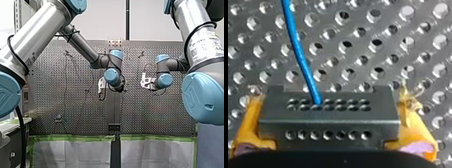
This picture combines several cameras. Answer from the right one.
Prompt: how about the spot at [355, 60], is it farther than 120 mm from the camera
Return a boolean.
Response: true

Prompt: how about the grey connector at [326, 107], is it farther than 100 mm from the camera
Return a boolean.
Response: true

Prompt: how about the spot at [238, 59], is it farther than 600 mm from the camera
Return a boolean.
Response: false

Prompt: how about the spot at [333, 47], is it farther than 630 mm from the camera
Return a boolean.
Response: false

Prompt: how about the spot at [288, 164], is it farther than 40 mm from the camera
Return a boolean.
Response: true

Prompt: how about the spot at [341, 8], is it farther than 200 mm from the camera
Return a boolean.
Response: true

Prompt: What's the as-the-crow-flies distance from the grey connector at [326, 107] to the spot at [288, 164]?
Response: approx. 43 mm

